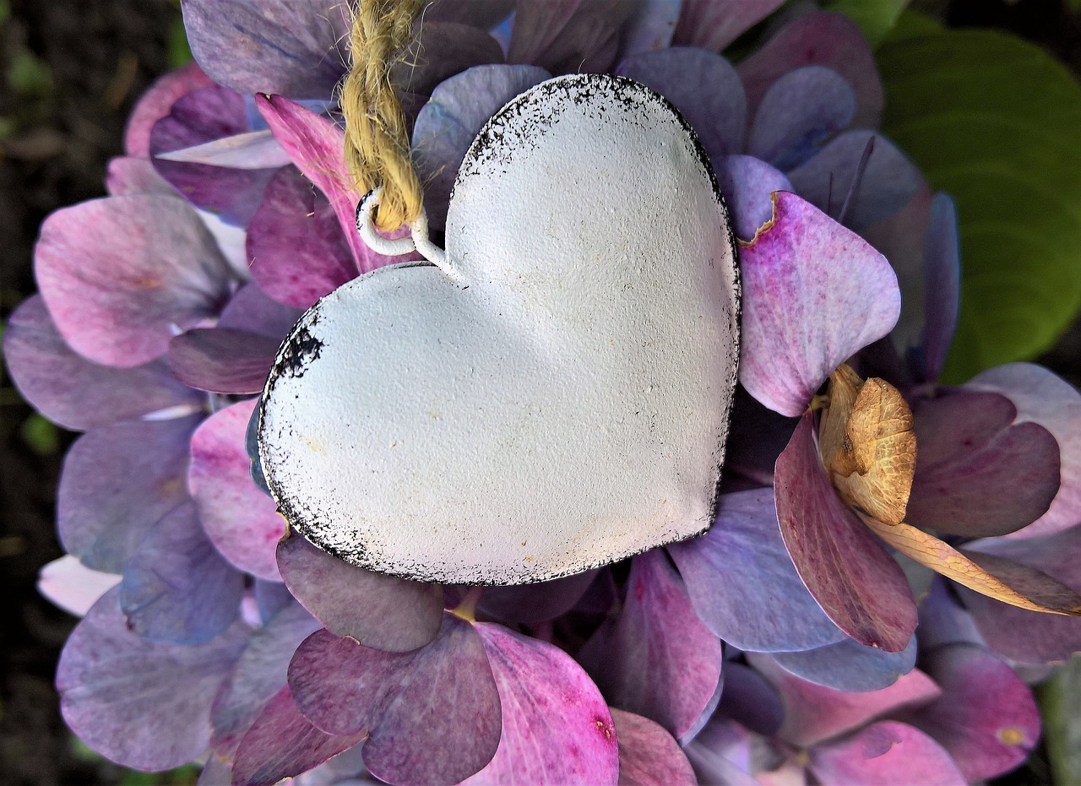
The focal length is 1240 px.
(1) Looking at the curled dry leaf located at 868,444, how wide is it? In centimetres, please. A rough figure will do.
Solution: 1 cm
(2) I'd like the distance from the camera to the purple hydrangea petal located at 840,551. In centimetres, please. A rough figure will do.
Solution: 15 cm
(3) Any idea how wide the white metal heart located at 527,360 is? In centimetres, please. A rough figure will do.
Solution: 6 cm
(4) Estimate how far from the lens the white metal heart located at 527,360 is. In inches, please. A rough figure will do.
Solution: 6 in
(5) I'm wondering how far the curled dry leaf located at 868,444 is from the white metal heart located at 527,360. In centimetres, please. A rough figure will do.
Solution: 4 cm
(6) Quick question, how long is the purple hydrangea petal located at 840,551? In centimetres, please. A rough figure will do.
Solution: 3 cm
